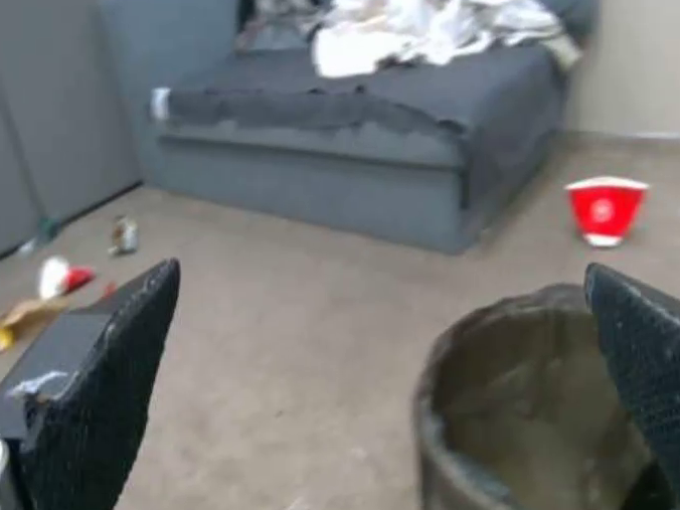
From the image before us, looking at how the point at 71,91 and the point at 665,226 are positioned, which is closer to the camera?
the point at 665,226

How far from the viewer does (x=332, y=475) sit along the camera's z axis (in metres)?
0.74

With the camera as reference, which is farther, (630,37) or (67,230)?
(67,230)

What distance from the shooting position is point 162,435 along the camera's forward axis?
0.87 metres

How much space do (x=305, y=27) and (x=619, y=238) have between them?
120.8cm

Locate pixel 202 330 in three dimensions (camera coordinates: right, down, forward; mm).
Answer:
(-312, 129, 1103)

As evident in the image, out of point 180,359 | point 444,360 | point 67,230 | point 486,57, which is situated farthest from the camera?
point 67,230

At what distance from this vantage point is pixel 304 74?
141.4 cm

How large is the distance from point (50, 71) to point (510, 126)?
153.5cm

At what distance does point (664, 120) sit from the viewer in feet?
4.78

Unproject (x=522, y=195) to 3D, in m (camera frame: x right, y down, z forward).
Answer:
(0.490, -0.119, 1.342)

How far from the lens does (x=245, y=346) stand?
1037 millimetres

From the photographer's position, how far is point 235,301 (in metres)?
1.18

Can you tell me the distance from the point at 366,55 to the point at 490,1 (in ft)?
1.11

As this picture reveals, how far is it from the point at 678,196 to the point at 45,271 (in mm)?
1684

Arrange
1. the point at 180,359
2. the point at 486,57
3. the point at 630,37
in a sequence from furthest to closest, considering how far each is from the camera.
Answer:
1. the point at 630,37
2. the point at 486,57
3. the point at 180,359

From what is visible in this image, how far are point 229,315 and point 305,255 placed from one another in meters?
0.25

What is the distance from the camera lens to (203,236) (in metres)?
1.48

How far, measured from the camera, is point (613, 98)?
151.6 cm

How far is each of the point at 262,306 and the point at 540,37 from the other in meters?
0.89

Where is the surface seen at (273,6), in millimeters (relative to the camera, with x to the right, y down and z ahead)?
(-256, -707, 1884)

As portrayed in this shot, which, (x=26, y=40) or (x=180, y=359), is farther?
(x=26, y=40)

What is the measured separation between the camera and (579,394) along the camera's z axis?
0.53 meters
